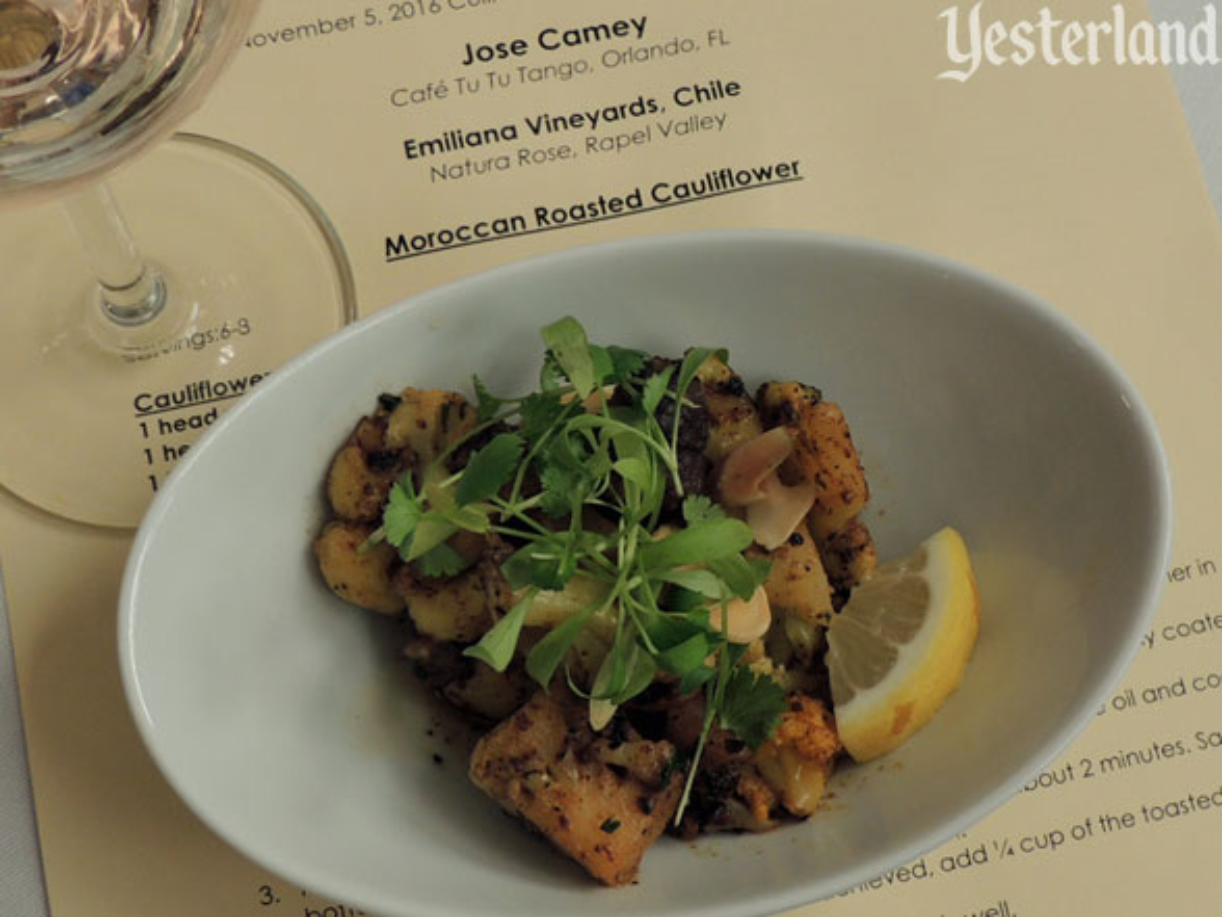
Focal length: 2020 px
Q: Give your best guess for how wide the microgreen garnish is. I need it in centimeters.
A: 6.3
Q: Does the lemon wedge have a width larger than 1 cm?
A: yes
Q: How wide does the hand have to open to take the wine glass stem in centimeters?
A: 0.9
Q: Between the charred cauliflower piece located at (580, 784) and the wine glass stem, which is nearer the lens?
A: charred cauliflower piece
